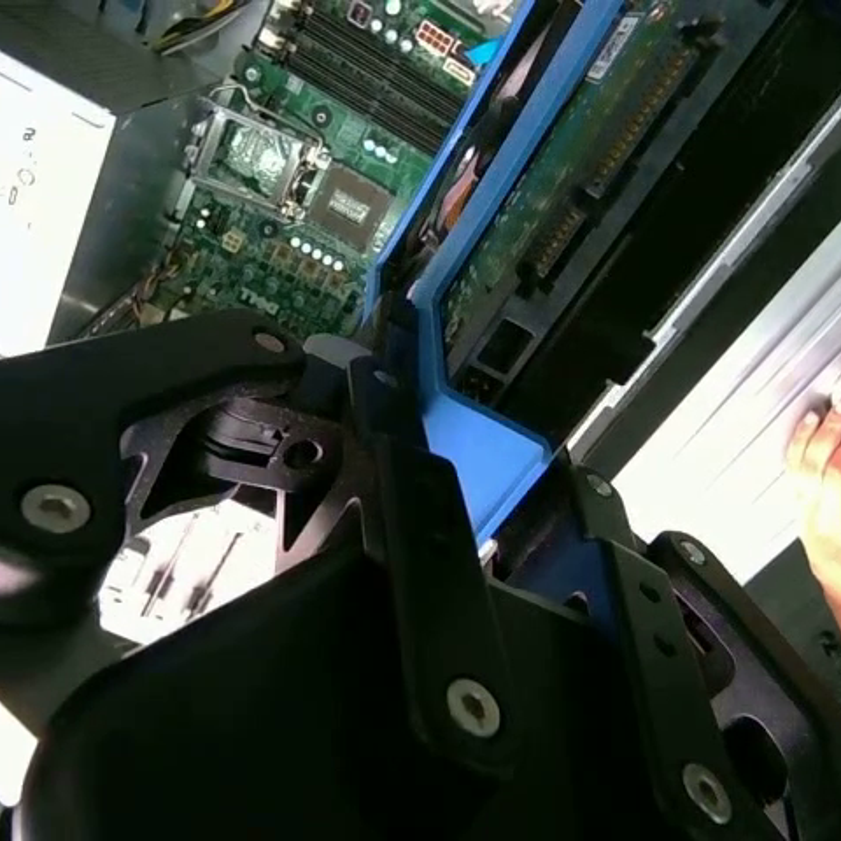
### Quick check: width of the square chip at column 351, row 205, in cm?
about 4.1 cm

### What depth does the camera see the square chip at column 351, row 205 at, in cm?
about 41.7 cm

